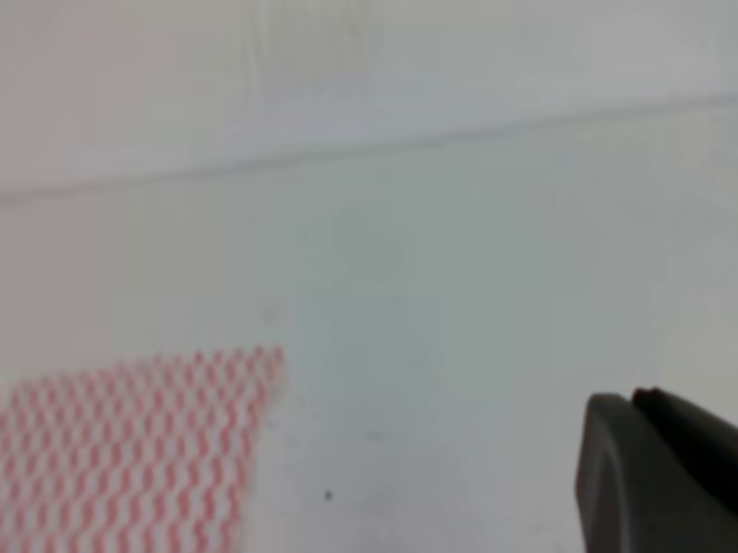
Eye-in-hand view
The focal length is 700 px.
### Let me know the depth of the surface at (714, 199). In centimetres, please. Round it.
49 centimetres.

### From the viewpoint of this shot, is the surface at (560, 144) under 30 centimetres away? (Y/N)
N.

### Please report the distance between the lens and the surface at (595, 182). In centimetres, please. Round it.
54 centimetres.

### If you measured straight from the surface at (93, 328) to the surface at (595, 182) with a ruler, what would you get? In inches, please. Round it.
15 inches.

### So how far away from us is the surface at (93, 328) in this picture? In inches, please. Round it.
20 inches.

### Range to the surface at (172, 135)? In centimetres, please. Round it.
72 centimetres.

